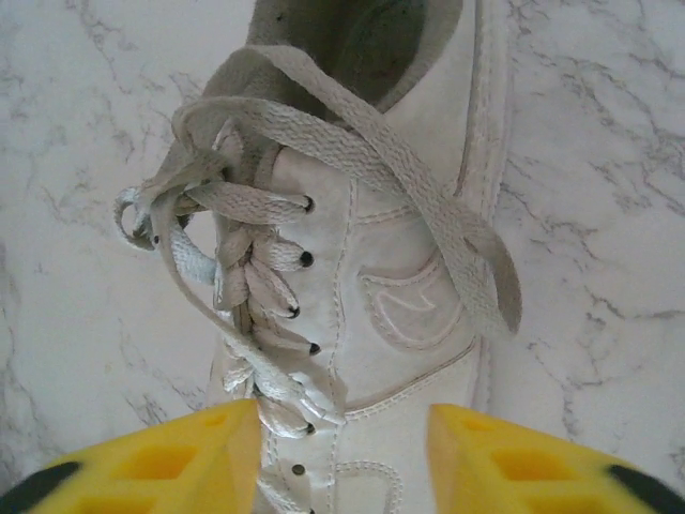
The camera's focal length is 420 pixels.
Straight-line range from the fingertips to the loose knot at (177, 187): 6 centimeters.
